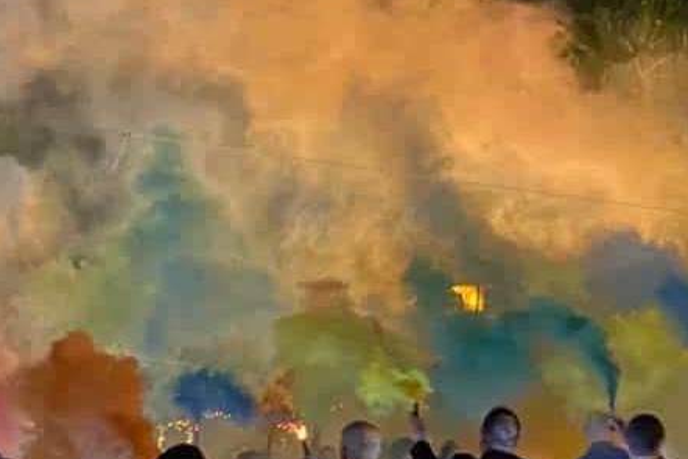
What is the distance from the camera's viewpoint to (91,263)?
285 inches

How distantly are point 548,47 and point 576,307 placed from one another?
1349 millimetres

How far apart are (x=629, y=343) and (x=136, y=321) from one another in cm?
254

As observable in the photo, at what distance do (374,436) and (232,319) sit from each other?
190 centimetres

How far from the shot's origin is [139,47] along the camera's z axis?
711 centimetres

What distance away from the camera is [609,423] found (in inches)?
261

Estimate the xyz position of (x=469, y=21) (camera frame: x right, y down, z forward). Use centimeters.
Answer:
(64, -107, 722)

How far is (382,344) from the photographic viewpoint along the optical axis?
744 centimetres

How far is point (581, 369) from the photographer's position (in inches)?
284

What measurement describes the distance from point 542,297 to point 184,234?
75.4 inches

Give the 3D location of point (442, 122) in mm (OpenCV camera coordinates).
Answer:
(513, -557, 7303)

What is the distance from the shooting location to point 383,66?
727cm

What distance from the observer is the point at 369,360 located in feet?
24.4

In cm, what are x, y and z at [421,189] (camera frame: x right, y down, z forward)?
(41, -21, 743)

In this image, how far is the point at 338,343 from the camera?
7432 millimetres

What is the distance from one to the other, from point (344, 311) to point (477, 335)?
0.71 m

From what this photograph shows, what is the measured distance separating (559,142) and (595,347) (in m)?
1.08

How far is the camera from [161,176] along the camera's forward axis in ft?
24.0
